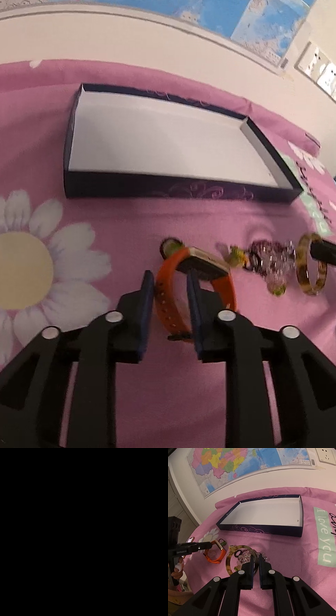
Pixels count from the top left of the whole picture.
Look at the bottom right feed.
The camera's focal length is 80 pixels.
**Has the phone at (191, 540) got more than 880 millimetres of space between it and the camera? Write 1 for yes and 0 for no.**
0

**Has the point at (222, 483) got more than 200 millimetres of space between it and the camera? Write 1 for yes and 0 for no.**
1

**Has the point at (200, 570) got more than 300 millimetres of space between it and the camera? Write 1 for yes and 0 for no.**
0

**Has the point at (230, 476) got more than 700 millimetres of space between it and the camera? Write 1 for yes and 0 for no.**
0

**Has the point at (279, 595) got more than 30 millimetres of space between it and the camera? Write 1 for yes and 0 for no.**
1

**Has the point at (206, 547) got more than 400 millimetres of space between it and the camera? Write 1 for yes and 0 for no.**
0

